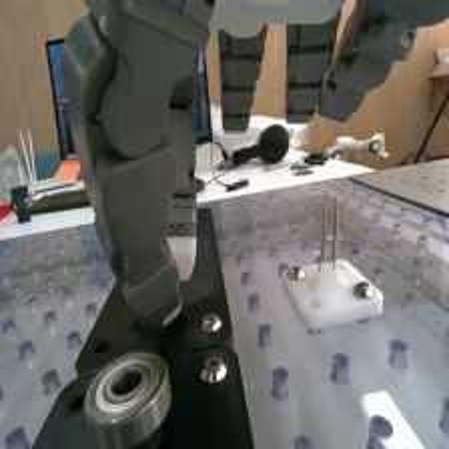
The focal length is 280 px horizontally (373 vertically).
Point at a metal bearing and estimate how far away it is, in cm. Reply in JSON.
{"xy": [129, 397], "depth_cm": 7.5}
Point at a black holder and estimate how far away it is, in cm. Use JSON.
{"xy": [201, 415], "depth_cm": 8.7}
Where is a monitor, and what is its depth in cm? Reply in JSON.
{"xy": [55, 49], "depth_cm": 93.1}
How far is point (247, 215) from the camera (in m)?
0.29
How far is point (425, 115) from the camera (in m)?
2.74
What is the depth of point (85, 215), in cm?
69.2
